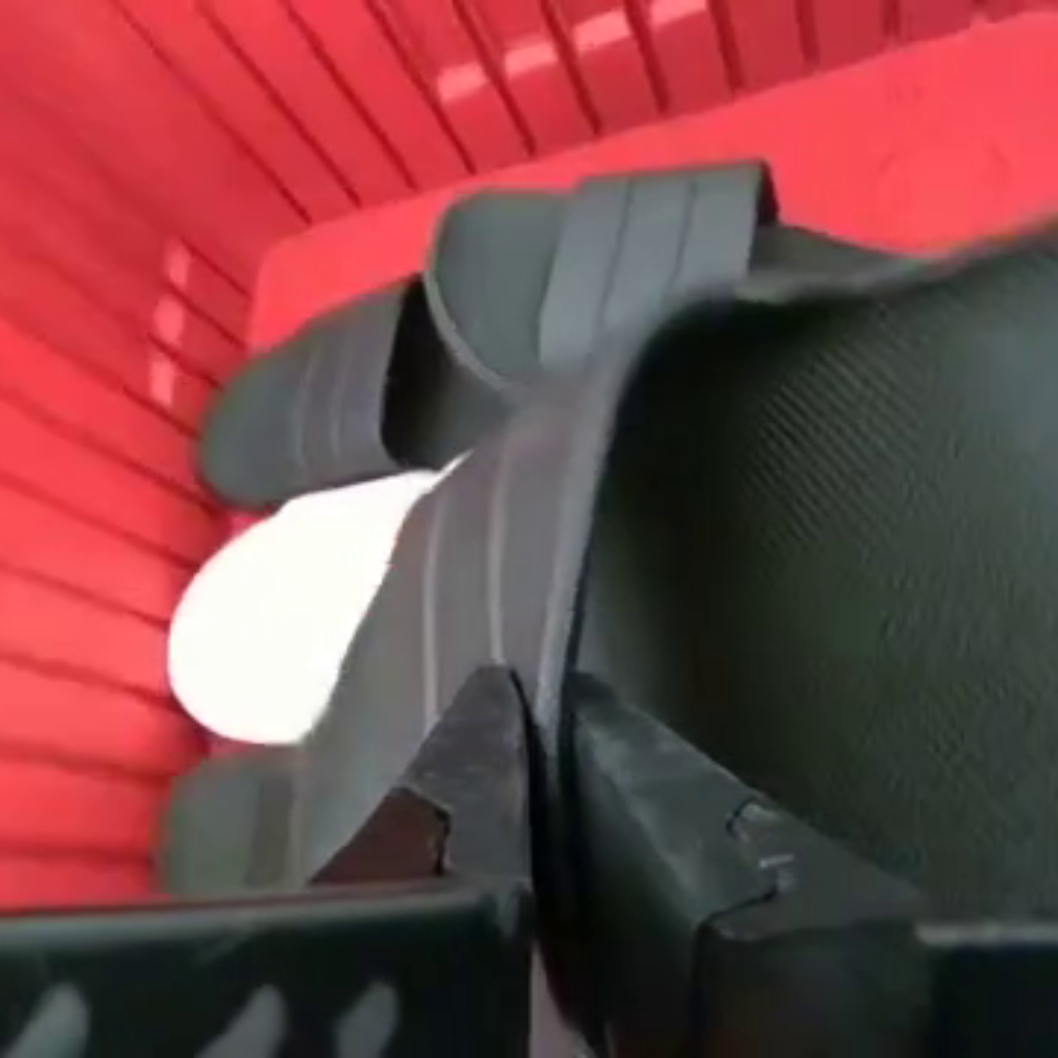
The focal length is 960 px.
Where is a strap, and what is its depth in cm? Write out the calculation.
Position in the image: (659, 224)
Endpoints: (548, 292), (765, 174)
Size in pixels = √((765 - 548)² + (292 - 174)²) = 247 px
Physical size ≈ 7.9 cm
Distance = focal length × physical size / size in pixels = 960 × 7.9 / 247 = 30.7 cm
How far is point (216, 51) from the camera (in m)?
0.41
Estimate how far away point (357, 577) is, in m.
0.36
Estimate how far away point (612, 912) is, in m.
0.08
